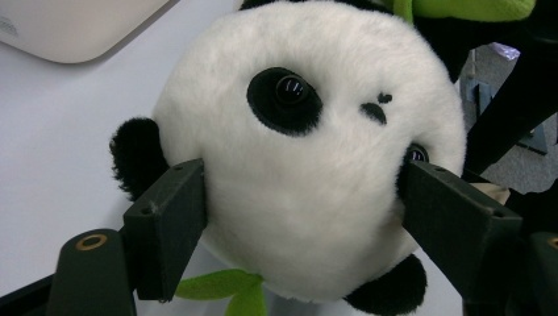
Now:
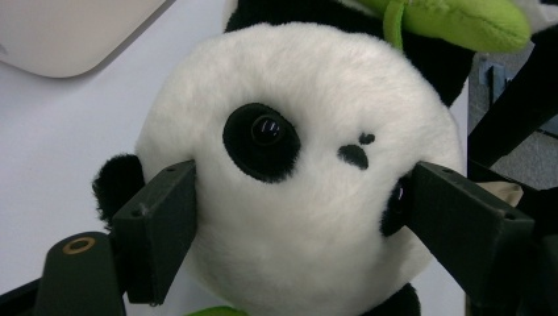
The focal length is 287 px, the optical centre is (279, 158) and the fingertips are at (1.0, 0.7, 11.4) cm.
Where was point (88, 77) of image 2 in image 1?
[95, 64]
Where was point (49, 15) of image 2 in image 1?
out of view
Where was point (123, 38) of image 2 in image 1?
[130, 29]
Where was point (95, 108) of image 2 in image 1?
[101, 93]
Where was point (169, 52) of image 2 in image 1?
[175, 44]
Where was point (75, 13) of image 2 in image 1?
out of view
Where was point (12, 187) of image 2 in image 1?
[15, 166]
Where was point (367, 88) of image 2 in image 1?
[385, 52]
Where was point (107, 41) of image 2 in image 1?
[115, 30]
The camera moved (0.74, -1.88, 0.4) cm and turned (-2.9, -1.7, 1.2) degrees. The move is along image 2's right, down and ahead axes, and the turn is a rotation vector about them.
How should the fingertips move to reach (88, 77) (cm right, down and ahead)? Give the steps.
In image 1: (95, 64)
Lens distortion: small
Corrected for the turn = (95, 64) rotated by (2.9, 1.7, -1.2) degrees = (102, 53)
Disparity in y = 53 - 77 = -24 px
Pixels from centre = 53 - 158 = -105 px
Depth = (focal length * move down - pixels from centre * move ahead) / disparity = (287 * (-1.88) - (-105) * 0.4) / (-24) = (-539.56 - (-42)) / (-24) = -497.56 / (-24) = 20.7 cm
Right of the camera: about -13.9 cm
Down from the camera: about -6.0 cm
Offset = (right, down, depth) - fingertips = (-13.9, -6.0, 20.7) - (1.0, 0.7, 11.4) = (-14.9, -6.7, 9.3) cm
Between the fingers? no
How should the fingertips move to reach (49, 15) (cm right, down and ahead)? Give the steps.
In image 1: out of view, so can't triangulate
Depth: about 16.2 cm
Right of the camera: about -13.1 cm
Down from the camera: about -8.2 cm
Offset = (right, down, depth) - fingertips = (-13.1, -8.2, 16.2) - (1.0, 0.7, 11.4) = (-14.1, -8.9, 4.8) cm
Between the fingers? no
